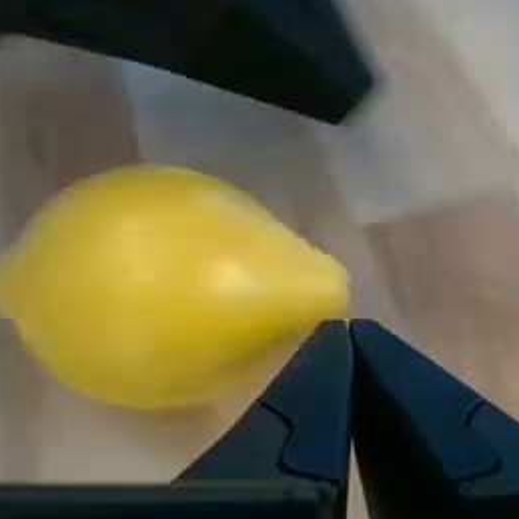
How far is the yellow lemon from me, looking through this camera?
In this image, the depth of the yellow lemon is roughly 10.6 centimetres.
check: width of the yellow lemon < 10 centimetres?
Yes
